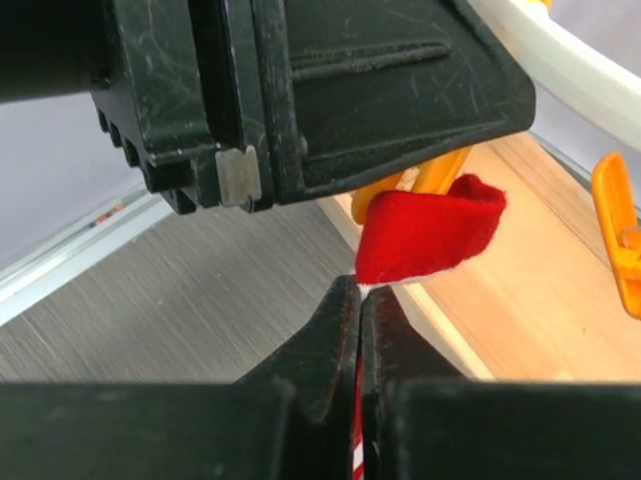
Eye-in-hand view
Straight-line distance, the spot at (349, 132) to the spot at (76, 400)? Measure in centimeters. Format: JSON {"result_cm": 9.5}
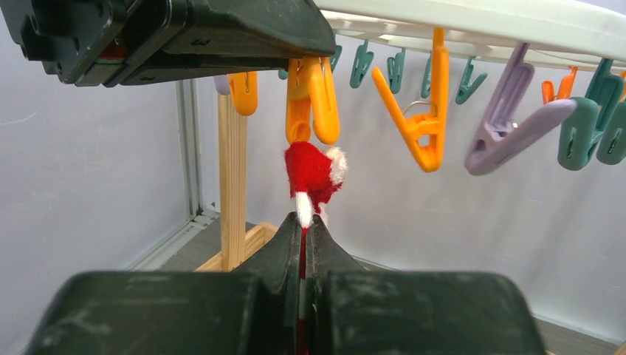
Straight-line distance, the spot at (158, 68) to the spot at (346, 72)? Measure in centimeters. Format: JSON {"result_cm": 49.9}
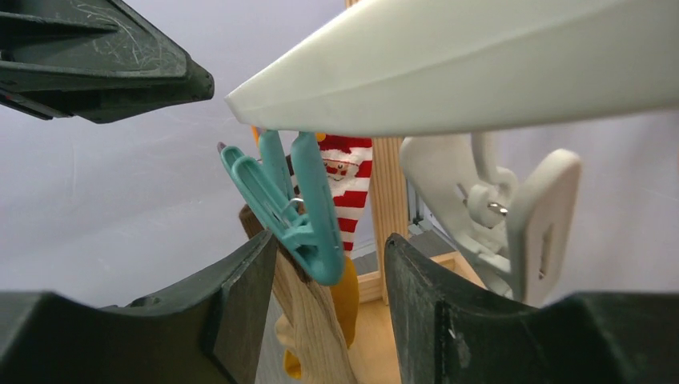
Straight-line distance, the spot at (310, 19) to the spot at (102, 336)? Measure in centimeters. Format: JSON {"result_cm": 58.9}
